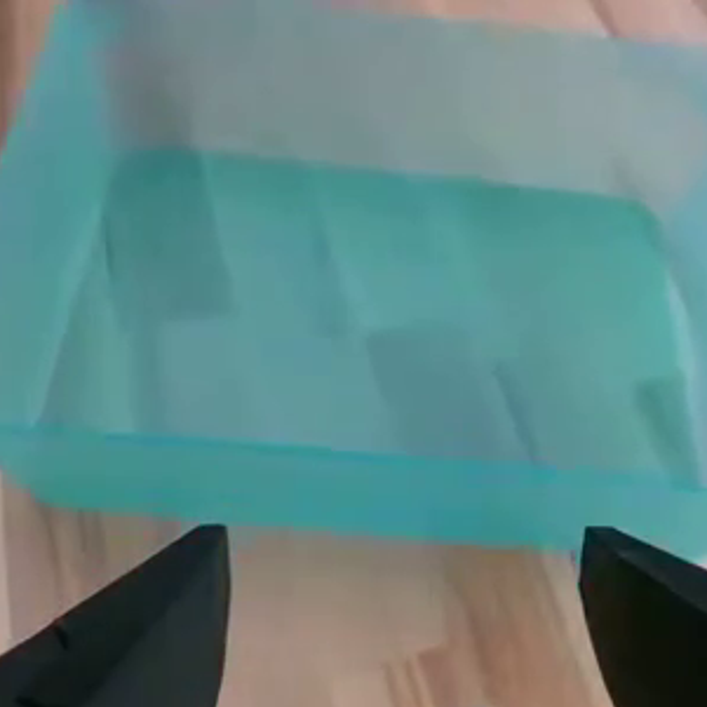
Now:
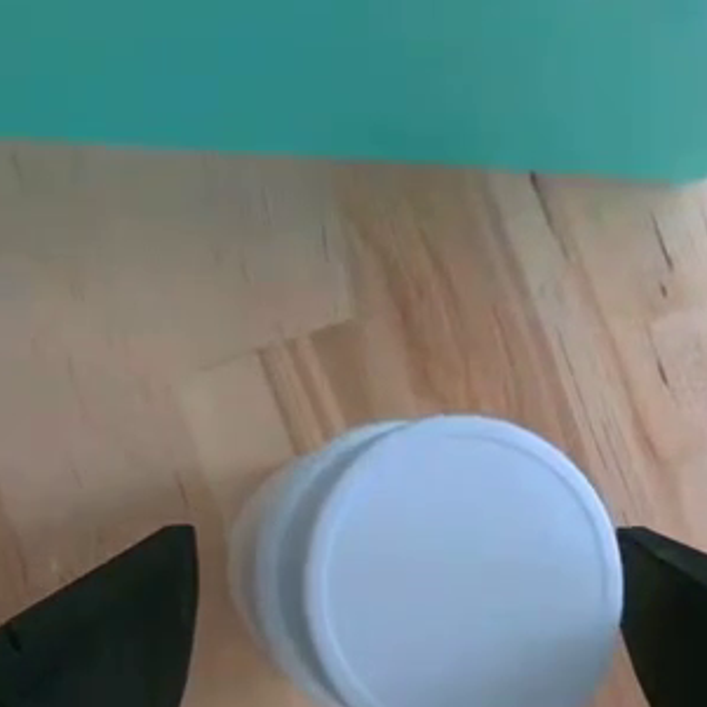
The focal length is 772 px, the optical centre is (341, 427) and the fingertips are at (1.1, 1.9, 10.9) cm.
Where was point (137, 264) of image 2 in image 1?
[313, 604]
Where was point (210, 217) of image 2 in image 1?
[360, 576]
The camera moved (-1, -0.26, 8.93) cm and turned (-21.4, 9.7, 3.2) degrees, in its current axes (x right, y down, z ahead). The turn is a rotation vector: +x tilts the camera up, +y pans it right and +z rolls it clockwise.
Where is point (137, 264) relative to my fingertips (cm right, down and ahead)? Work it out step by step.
In image 1: (313, 604)
Lens distortion: small
With the camera's turn undone = (313, 604) rotated by (21.4, -9.7, -3.2) degrees = (182, 317)
Disparity in y = 317 - 264 = 53 px
Pixels from centre = 317 - 427 = -110 px
Depth = (focal length × move down - pixels from centre × move ahead) / disparity = (772 × (-0.26) - (-110) × 8.93) / 53 = (-200.72 - (-982.3)) / 53 = 781.58 / 53 = 14.7 cm
Right of the camera = (x - centre x) × depth / focal length = (137 - 341) × 14.7 / 772 = -3.9 cm
Down from the camera = (y - centre y) × depth / focal length = (264 - 427) × 14.7 / 772 = -3.1 cm
Offset = (right, down, depth) - fingertips = (-3.9, -3.1, 14.7) - (1.1, 1.9, 10.9) = (-5.0, -5.0, 3.8) cm
Is that point where the fingertips would close? no
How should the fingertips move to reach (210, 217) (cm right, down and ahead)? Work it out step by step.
In image 1: (360, 576)
Lens distortion: small
With the camera's turn undone = (360, 576) rotated by (21.4, -9.7, -3.2) degrees = (227, 286)
Disparity in y = 286 - 217 = 69 px
Pixels from centre = 286 - 427 = -141 px
Depth = (focal length × move down - pixels from centre × move ahead) / disparity = (772 × (-0.26) - (-141) × 8.93) / 69 = (-200.72 - (-1259.13)) / 69 = 1058.41 / 69 = 15.3 cm
Right of the camera = (x - centre x) × depth / focal length = (210 - 341) × 15.3 / 772 = -2.6 cm
Down from the camera = (y - centre y) × depth / focal length = (217 - 427) × 15.3 / 772 = -4.2 cm
Offset = (right, down, depth) - fingertips = (-2.6, -4.2, 15.3) - (1.1, 1.9, 10.9) = (-3.7, -6.1, 4.4) cm
Is that point where the fingertips would close? no
